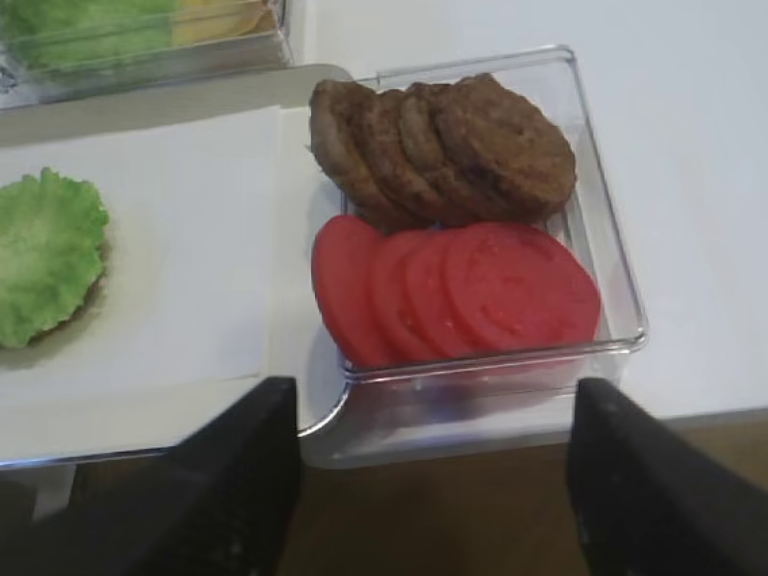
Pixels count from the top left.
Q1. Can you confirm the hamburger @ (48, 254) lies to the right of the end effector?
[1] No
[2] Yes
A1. [1]

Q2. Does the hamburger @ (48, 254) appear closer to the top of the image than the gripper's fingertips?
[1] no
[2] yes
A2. [2]

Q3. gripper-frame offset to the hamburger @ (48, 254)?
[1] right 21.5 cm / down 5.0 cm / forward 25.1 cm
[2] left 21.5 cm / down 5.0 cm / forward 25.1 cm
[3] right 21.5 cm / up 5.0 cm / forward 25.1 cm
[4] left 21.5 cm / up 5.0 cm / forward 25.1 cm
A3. [2]

